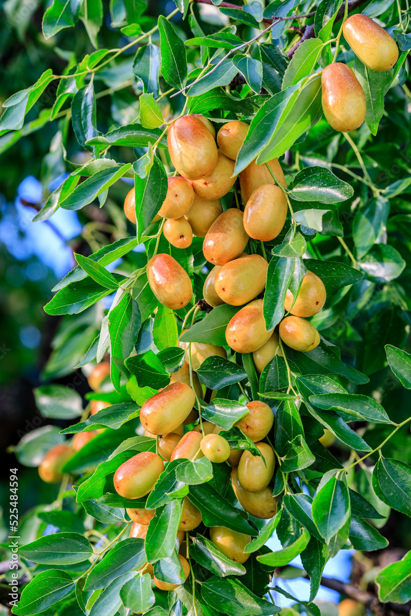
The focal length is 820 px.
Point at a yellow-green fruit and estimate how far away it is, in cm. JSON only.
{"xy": [342, 98], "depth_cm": 40.0}
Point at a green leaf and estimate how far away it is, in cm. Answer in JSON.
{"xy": [172, 55], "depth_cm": 46.7}
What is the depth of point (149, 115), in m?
0.447
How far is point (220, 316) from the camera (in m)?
0.452
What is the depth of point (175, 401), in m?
0.430
